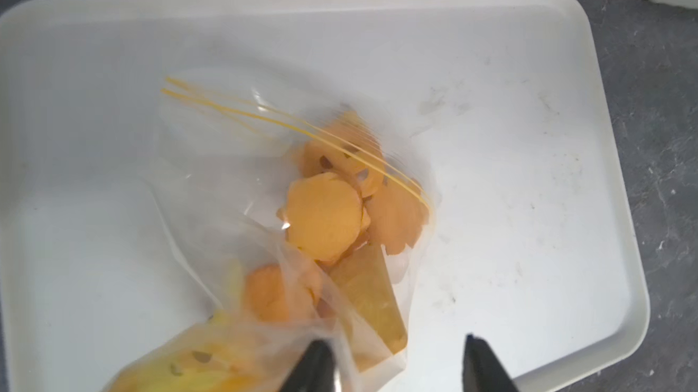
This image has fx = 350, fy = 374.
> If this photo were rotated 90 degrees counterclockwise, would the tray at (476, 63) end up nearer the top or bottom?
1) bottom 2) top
2)
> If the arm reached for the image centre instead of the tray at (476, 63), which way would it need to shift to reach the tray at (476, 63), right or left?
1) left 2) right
2)
